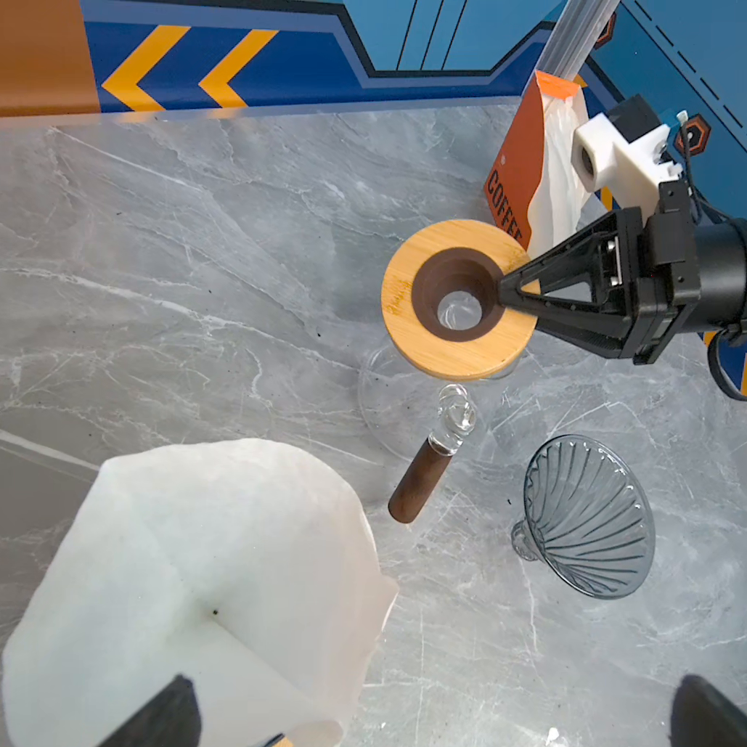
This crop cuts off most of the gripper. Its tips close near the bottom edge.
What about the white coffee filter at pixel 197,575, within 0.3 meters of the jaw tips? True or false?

True.

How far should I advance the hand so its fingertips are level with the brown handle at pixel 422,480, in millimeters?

The brown handle at pixel 422,480 is 205 millimeters ahead.

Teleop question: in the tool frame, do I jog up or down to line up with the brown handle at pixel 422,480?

In the tool frame, the vertical direction toward the brown handle at pixel 422,480 is down.

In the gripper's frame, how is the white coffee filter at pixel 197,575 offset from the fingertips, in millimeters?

You'd move 101 millimeters to the left, 60 millimeters down and 100 millimeters forward.

